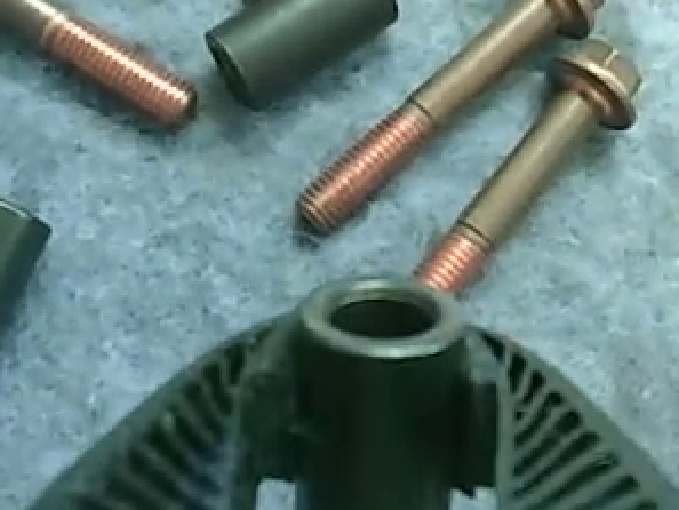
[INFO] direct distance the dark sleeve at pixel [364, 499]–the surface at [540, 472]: 1.0 inches.
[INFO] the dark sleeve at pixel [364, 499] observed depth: 4.7 inches.
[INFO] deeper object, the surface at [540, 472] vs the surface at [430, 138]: The surface at [430, 138].
